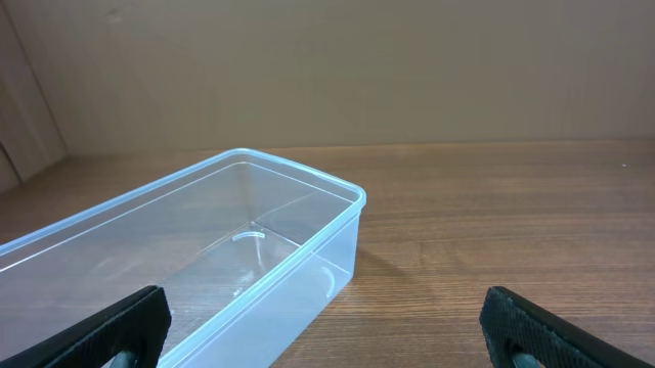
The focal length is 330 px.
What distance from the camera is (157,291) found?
9.0 centimetres

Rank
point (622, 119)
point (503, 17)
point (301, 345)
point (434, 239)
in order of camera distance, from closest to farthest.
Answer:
point (301, 345) < point (434, 239) < point (503, 17) < point (622, 119)

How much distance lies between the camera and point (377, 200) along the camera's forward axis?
0.455 m

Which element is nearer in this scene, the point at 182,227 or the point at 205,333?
the point at 205,333

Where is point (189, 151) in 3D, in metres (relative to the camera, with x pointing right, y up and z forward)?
(-0.266, 0.064, 0.635)

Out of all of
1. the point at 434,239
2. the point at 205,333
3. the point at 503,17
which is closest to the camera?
the point at 205,333

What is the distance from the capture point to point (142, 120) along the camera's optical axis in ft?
2.004

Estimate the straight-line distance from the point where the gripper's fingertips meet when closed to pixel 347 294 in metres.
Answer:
0.233

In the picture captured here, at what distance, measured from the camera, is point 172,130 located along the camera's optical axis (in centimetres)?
62.0

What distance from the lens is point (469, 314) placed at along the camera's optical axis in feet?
0.953

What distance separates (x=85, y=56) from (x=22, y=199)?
0.829 ft

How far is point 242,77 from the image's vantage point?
1.862 ft

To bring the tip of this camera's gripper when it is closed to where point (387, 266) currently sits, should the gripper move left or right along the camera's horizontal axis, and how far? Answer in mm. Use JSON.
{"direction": "right", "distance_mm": 62}

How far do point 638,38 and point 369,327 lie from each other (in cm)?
62.8

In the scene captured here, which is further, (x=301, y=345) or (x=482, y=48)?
(x=482, y=48)

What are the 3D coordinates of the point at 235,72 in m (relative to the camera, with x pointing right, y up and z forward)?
(-0.158, 0.193, 0.564)

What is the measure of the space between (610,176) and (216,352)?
57.1cm

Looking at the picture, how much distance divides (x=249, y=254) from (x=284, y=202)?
0.072 meters

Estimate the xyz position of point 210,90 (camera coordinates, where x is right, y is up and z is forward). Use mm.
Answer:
(-208, 166, 580)

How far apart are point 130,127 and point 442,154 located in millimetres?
572

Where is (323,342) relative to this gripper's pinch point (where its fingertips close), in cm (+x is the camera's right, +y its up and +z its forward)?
(-0.3, -9.7, 17.8)

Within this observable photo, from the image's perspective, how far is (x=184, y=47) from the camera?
1.785 ft

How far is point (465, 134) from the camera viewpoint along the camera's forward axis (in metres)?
0.614

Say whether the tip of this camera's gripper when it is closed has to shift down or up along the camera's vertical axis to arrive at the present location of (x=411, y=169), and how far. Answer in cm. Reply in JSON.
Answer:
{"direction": "up", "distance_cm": 5.9}

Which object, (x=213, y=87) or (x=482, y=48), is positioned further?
(x=213, y=87)

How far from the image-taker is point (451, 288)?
0.317m

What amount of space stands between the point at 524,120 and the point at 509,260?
0.361 metres
